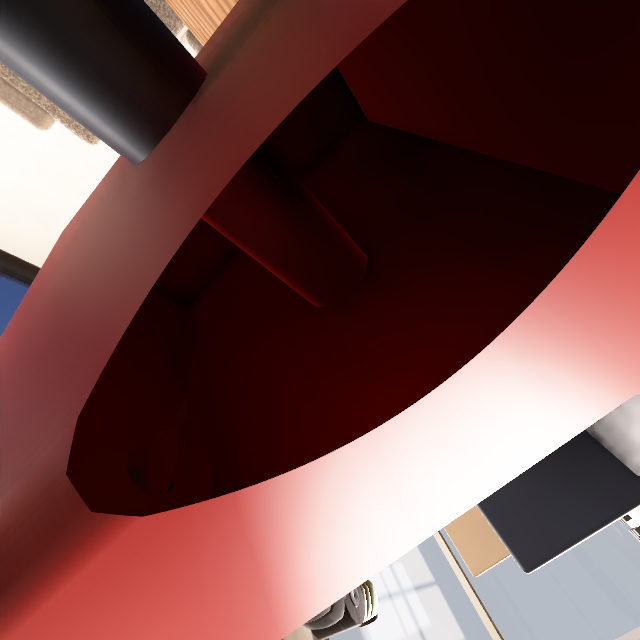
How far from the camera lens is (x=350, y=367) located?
0.231 feet

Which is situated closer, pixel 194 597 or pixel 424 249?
pixel 194 597

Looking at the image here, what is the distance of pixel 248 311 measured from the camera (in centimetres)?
10.7

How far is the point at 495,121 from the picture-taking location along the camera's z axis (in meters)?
0.063

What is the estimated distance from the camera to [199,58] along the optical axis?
0.078 meters

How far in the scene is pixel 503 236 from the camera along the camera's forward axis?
0.062 meters

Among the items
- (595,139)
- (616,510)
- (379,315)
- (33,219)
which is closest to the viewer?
(595,139)

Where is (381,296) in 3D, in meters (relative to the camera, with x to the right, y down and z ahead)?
(0.014, -0.005, 0.074)

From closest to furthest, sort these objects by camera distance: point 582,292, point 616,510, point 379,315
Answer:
point 582,292, point 379,315, point 616,510

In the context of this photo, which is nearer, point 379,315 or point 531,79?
point 531,79

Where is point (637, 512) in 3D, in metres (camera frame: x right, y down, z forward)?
(0.358, 0.217, 0.358)

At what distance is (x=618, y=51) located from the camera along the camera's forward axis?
3.8 cm

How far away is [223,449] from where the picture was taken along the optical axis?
0.084 metres

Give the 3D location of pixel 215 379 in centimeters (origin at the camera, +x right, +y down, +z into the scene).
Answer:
(-3.3, 1.9, 10.1)

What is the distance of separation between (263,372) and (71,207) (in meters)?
3.089

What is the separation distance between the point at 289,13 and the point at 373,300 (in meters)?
0.053

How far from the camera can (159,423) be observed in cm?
8.5

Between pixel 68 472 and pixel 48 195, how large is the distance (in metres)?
3.100

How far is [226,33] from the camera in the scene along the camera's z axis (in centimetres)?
6.3

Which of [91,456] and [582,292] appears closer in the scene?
[582,292]

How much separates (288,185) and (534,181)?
49 mm

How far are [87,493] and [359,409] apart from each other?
0.055m

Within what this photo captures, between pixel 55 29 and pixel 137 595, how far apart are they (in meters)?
0.058
